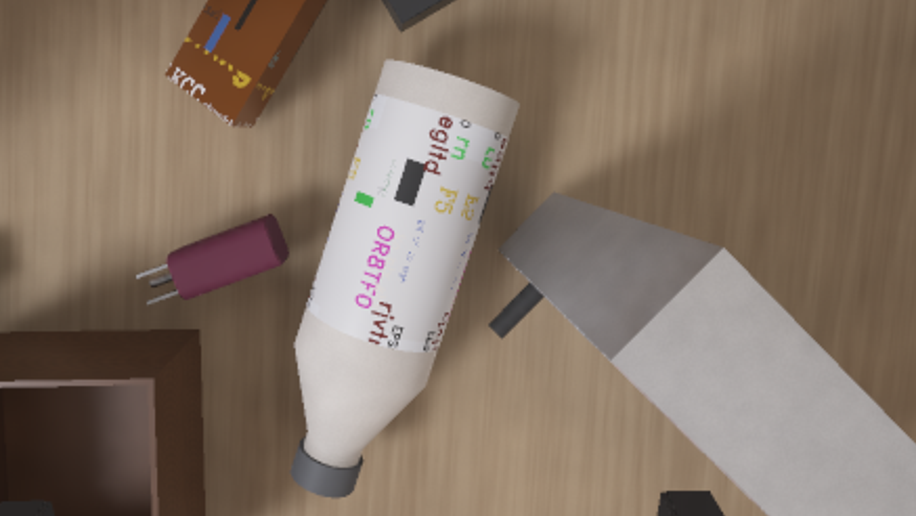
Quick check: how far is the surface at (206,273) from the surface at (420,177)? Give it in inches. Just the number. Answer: 4.2
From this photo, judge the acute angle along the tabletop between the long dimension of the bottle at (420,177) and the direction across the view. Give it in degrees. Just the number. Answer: 71
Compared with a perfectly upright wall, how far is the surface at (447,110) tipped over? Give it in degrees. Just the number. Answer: 88
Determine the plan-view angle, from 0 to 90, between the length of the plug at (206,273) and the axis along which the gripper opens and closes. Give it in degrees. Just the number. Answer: 19
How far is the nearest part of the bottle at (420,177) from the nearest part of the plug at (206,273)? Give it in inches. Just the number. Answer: 0.6
